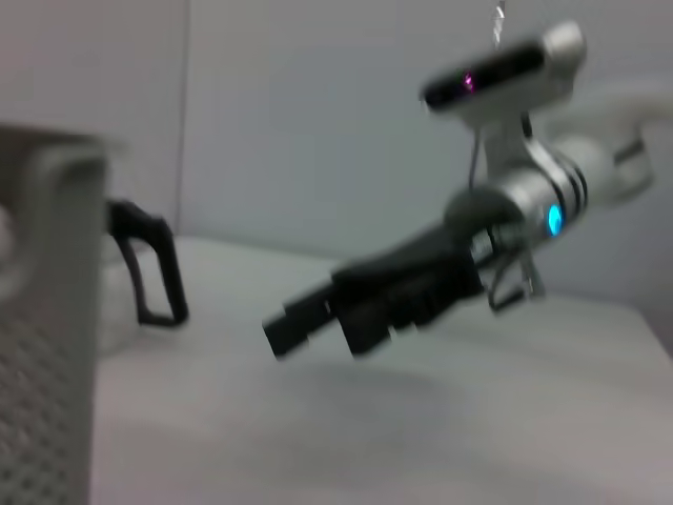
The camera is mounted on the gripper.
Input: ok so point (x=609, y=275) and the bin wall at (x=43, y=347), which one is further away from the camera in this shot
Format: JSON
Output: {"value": "point (x=609, y=275)"}
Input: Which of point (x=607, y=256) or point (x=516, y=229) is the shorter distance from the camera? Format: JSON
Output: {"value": "point (x=516, y=229)"}
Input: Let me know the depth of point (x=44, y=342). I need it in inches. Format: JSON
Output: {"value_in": 8.5}
